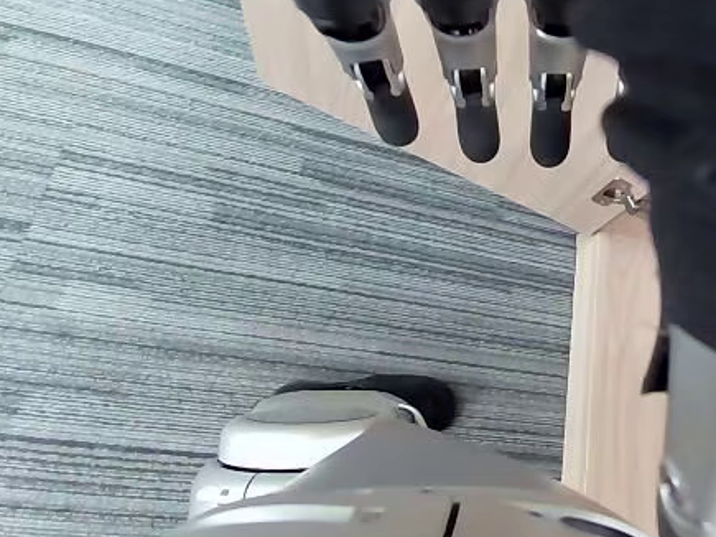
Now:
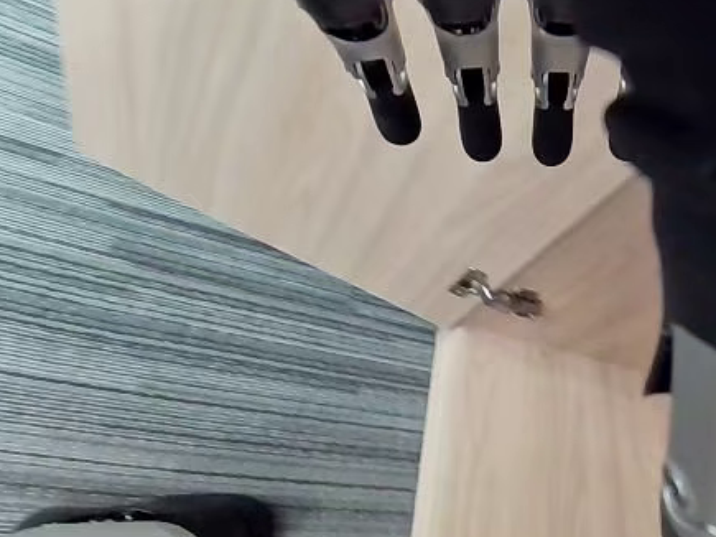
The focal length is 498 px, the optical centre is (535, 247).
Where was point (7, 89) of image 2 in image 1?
[193, 26]
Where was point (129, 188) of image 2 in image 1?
[304, 112]
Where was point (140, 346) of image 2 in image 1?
[338, 252]
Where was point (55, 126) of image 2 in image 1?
[237, 57]
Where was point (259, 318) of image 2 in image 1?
[424, 226]
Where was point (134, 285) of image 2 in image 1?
[324, 200]
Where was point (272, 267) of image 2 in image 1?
[429, 179]
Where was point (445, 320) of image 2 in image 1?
[586, 226]
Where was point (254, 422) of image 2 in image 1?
[432, 315]
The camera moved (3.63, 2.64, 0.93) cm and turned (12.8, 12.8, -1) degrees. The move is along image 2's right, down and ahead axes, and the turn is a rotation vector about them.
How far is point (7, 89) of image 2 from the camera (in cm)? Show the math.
Match in image 1: (193, 26)
Lens distortion: too large to triangulate
Depth ~ 54.9 cm
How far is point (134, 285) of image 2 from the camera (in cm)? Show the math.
Match in image 1: (324, 200)
Lens distortion: small
Without the rotation = (324, 200) rotated by (-12.8, -12.8, 1) degrees = (175, 308)
Disparity in x = 175 - 134 = 41 px
Pixels from centre = 175 - 535 = -360 px
Depth = (focal length * move right - pixels from centre * move ahead) / disparity = (498 * 3.63 - (-360) * 0.93) / 41 = (1807.74 - (-334.8)) / 41 = 2142.54 / 41 = 52.3 cm
